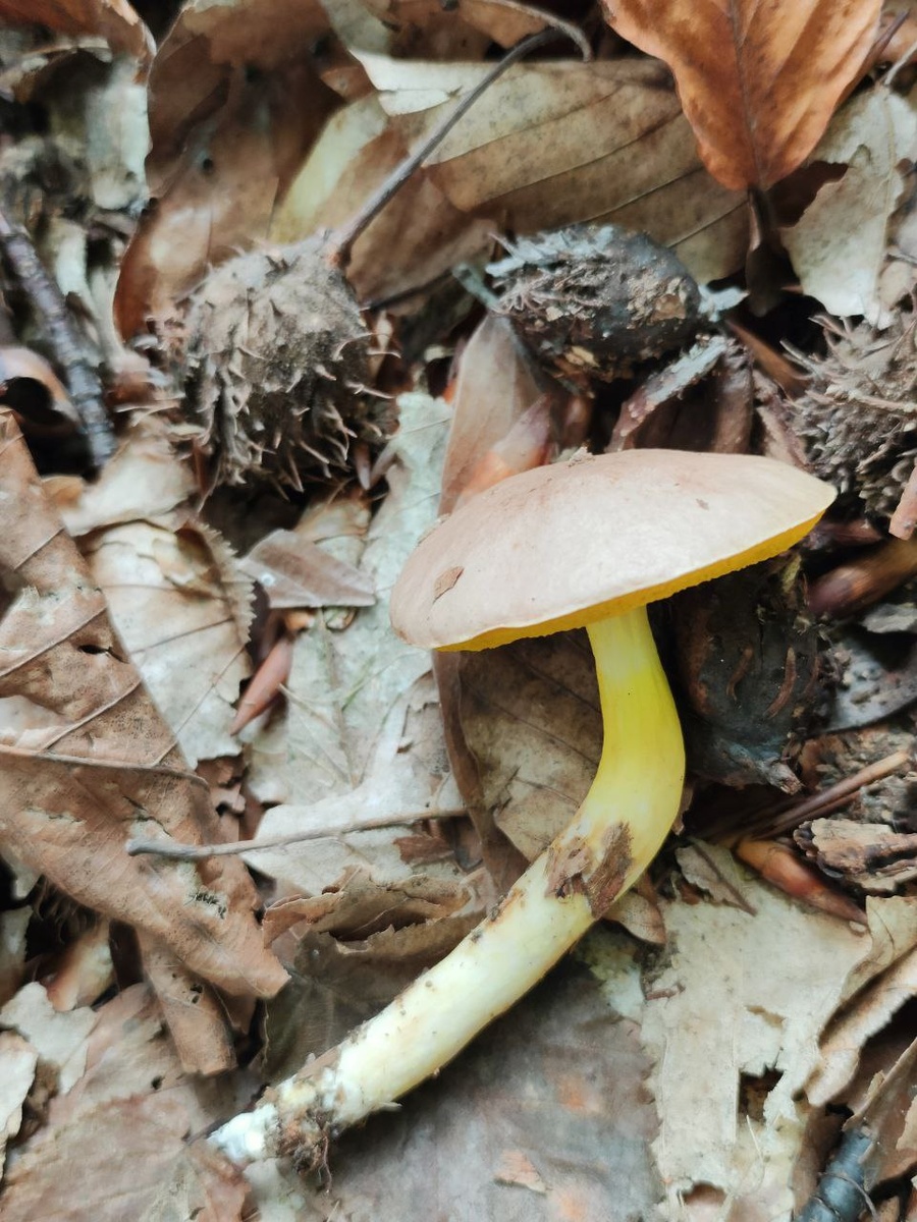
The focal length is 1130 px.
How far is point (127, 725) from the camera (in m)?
0.113
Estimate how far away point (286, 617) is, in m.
0.130
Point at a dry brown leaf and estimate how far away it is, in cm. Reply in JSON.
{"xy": [362, 659], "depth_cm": 12.7}
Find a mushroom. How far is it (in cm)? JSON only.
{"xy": [638, 772], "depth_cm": 10.6}
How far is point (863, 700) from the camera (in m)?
0.111
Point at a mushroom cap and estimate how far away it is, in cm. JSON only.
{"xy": [597, 542], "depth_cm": 8.9}
